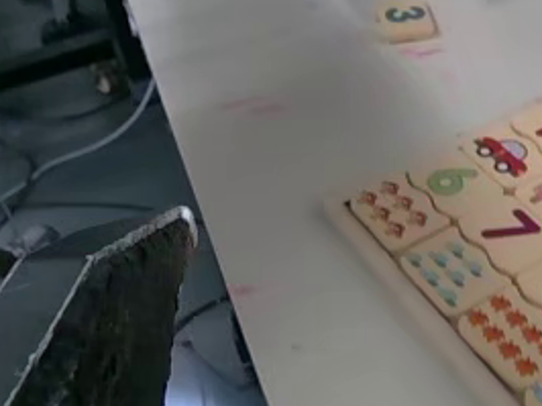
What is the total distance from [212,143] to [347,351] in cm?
13.7

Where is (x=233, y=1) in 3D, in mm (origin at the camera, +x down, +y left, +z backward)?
(-118, 21, -472)

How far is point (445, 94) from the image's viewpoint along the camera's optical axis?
0.374 m

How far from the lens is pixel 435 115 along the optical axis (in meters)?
0.365

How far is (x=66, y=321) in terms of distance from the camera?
0.237 ft

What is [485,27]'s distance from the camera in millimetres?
410

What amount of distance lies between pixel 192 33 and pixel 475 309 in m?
0.247

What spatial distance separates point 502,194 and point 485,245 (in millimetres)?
28

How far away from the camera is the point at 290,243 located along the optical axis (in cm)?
32.3

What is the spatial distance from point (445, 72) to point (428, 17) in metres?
0.052

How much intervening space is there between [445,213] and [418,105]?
0.077 metres

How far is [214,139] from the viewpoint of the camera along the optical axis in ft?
1.246

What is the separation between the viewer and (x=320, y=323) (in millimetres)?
292

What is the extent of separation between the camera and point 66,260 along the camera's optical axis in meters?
0.080

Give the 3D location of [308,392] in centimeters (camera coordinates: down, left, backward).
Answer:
(6.4, -1.3, -27.1)

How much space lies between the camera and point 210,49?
1.433ft

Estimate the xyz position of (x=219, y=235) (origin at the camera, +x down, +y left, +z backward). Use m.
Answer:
(0.014, 0.020, -0.334)

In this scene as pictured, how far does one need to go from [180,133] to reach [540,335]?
19.9 cm
